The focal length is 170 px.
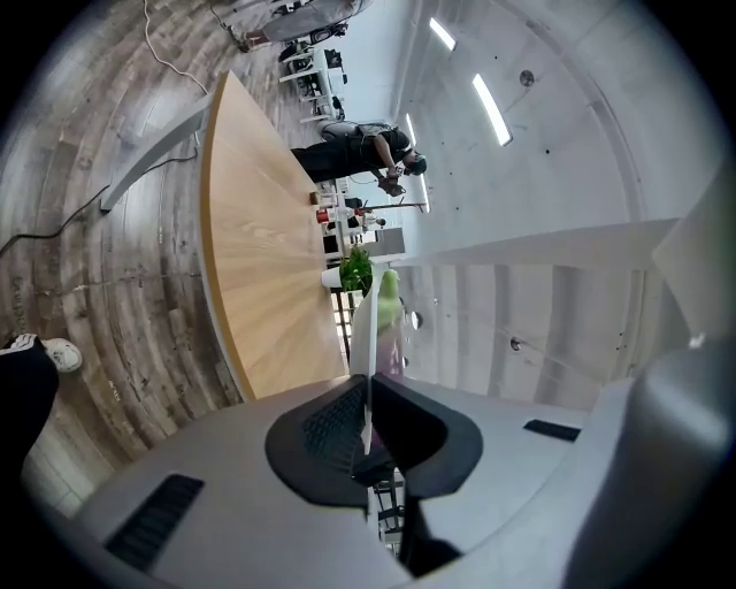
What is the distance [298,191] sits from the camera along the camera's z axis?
1.936 feet

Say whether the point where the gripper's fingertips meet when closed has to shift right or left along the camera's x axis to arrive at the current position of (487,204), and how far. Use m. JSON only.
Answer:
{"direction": "right", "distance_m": 2.424}

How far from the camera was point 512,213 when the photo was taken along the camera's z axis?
231.5cm

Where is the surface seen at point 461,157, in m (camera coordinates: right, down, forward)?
(2.241, -3.218, 3.197)

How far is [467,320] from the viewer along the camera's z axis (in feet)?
13.914

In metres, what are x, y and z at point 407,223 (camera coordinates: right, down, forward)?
(1.262, -2.148, 5.145)

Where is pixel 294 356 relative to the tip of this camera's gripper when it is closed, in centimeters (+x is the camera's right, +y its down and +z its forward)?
(-20.4, 12.0, 32.5)

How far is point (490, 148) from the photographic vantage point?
7.463 feet

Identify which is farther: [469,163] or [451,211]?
[451,211]

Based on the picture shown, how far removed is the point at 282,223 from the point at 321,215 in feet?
0.943

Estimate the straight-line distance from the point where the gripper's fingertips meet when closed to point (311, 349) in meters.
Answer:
0.517

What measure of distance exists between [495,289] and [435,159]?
13.554 ft

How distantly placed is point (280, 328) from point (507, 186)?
373.7cm

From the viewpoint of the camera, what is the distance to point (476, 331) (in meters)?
3.866

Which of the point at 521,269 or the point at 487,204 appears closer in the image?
the point at 521,269

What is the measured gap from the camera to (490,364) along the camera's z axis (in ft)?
11.008

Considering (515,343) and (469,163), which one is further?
(469,163)

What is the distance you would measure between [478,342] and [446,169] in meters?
4.673

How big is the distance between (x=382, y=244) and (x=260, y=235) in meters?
5.323

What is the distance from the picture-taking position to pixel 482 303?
11.726ft

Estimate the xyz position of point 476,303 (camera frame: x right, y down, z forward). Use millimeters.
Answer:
(2640, 265, 3782)

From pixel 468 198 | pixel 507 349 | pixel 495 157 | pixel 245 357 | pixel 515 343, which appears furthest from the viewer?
pixel 468 198

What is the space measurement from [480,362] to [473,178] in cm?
438.4

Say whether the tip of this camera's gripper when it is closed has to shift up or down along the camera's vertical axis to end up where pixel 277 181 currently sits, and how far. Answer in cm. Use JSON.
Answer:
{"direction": "up", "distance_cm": 37.1}

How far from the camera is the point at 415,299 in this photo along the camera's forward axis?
659.0 cm

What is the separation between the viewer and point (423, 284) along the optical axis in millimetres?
6249

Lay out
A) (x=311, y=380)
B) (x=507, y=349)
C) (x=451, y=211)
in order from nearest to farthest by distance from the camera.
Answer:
1. (x=311, y=380)
2. (x=507, y=349)
3. (x=451, y=211)
